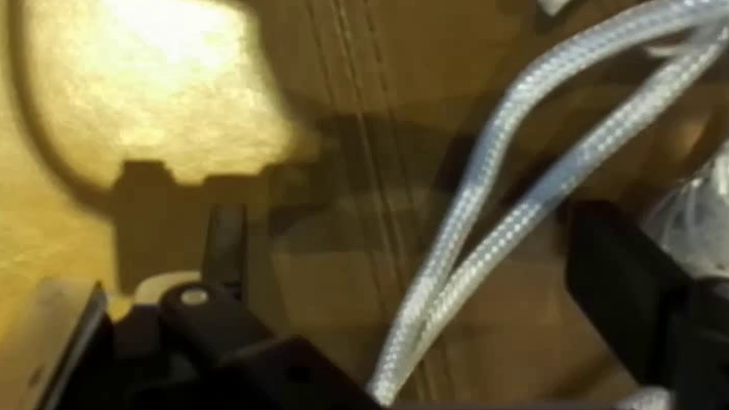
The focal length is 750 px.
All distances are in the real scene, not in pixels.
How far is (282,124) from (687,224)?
87 mm

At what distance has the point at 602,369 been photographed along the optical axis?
7.18 inches

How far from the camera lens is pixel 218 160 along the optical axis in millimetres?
162

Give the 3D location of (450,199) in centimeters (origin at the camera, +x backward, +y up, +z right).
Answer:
(-16.7, 0.1, 1.8)

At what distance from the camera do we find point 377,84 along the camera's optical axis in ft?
0.52

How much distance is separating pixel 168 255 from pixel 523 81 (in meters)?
0.09

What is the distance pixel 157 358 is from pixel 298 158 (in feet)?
0.21

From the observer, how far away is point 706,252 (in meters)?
0.17

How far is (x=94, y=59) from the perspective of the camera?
15.4 centimetres

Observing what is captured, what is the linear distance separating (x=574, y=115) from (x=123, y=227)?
10.1 centimetres

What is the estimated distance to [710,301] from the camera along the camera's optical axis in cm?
11.9

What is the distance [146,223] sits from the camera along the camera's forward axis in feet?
0.55

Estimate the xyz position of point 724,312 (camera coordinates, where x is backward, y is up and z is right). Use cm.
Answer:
(-11.6, -1.5, 5.1)

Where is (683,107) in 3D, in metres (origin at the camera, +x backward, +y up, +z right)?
(-0.163, 0.021, 0.065)

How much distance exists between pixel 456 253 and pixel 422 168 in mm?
20

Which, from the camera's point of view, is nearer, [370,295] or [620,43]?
[620,43]

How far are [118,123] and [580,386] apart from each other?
122 millimetres

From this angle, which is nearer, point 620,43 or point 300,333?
point 620,43

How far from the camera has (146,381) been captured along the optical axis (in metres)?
0.11

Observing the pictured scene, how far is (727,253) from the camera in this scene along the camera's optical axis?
6.54 inches
